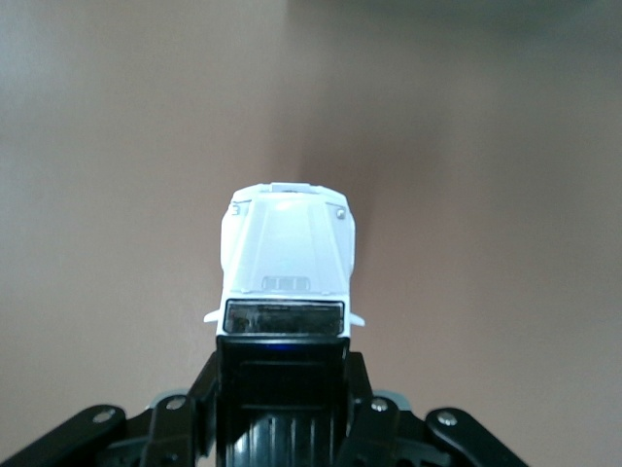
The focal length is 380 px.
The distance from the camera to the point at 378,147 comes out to three hundred nineteen millimetres.
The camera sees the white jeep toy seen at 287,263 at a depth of one hundred forty millimetres.
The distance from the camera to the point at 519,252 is three hundred thirty-one millimetres.
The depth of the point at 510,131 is three hundred twenty-eight millimetres.
